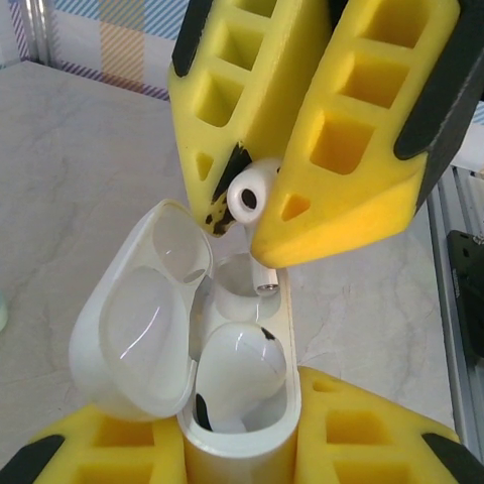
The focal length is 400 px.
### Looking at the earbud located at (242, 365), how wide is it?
0.014 m

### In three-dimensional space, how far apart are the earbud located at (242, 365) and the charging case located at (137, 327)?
0.018 m

